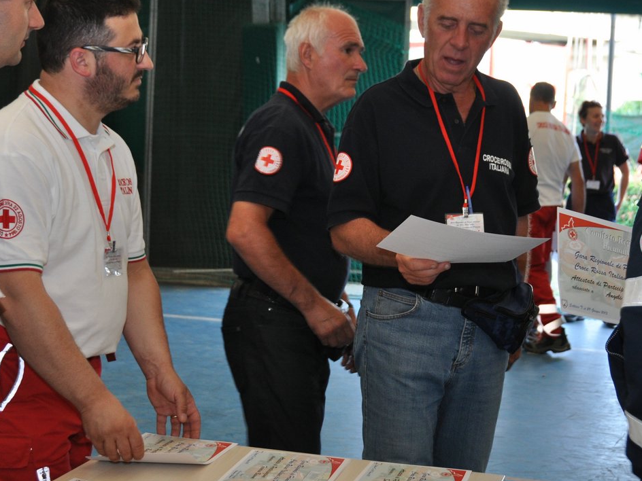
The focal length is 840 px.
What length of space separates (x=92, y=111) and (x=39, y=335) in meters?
0.55

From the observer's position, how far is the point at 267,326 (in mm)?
2365

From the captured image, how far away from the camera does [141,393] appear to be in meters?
4.80

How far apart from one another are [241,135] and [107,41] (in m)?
0.59

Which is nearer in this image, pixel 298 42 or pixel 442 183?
pixel 442 183

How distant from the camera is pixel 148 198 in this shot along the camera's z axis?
875 cm

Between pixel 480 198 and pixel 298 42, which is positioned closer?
pixel 480 198

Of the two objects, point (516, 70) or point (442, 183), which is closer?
point (442, 183)

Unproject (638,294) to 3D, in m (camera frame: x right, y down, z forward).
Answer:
(0.55, 0.09, 1.41)

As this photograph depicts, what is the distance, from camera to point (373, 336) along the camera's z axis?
202cm

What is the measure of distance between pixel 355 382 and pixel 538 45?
30.2 ft

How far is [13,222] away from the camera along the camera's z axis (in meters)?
1.67

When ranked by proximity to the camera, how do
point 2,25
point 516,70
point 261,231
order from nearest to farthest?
point 2,25
point 261,231
point 516,70

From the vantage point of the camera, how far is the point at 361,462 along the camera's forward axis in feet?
5.43

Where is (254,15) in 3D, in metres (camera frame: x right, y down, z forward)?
(-0.61, -2.08, 7.78)

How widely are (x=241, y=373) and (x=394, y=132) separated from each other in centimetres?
83

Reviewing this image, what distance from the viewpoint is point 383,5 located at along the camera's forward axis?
864 cm

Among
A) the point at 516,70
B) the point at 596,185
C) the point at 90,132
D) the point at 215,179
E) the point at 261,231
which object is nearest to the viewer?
the point at 90,132

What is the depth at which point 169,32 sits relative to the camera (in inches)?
343

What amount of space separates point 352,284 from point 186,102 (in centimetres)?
254

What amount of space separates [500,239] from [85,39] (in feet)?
3.36

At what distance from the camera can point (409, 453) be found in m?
1.96

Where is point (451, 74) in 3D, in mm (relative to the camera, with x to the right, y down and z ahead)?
(320, -406, 2027)
